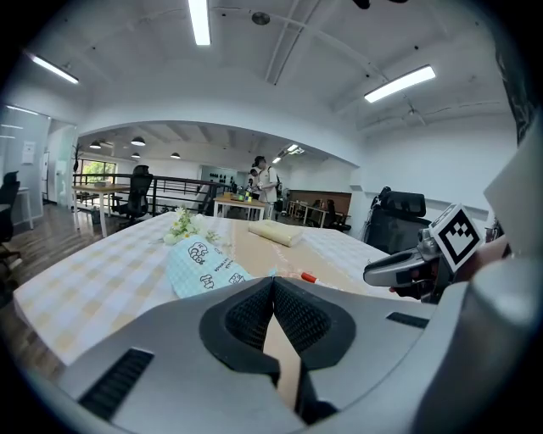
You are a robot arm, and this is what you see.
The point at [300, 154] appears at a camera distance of 537.2 cm.
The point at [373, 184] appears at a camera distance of 284.0 cm.
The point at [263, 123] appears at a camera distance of 241.5 cm.
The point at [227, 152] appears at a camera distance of 480.8 cm.
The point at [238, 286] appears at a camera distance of 8.7 cm.
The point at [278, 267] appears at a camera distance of 34.4 cm.
